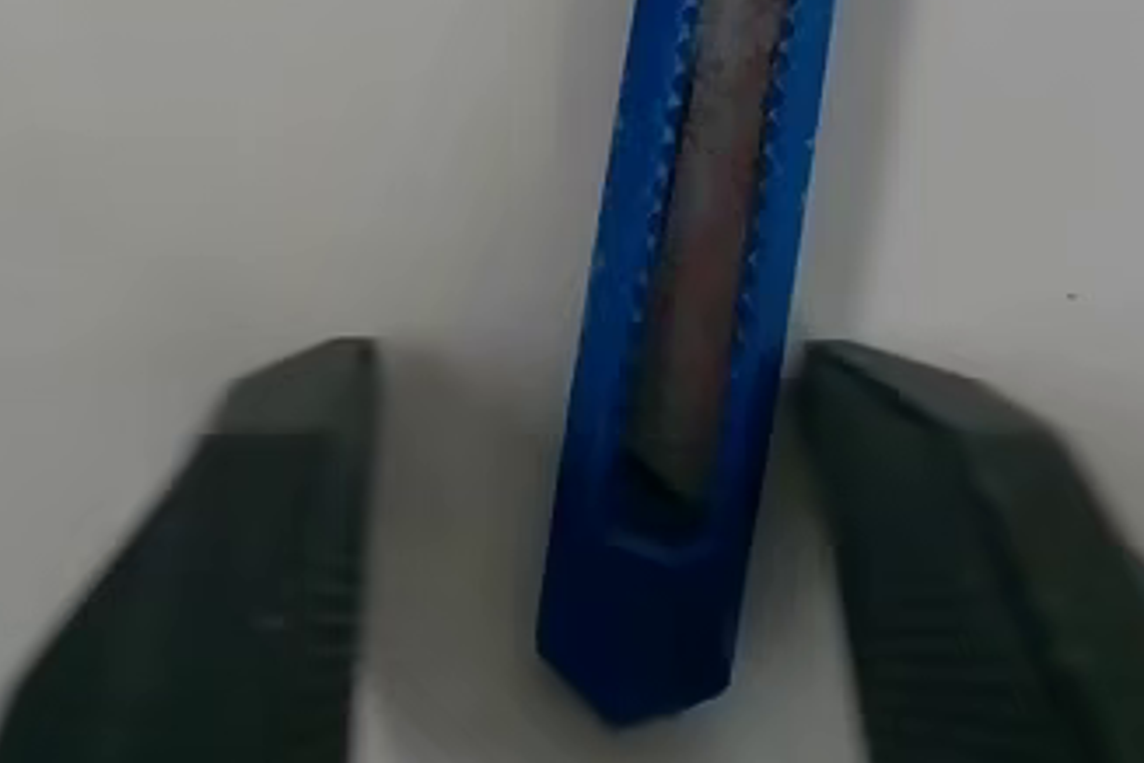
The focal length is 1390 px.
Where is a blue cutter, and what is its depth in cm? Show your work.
Position in the image: (690, 292)
Edge pixels: (626, 53), (819, 84)
Size in the image = sqrt((819 - 626)^2 + (84 - 53)^2) = 195 px
Real size ≈ 1.4 cm
Depth = focal length * real size / size in the image = 1390 * 1.4 / 195 = 10.0 cm
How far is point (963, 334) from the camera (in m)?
0.097
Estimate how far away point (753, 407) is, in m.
0.095
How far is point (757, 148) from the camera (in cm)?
9.9
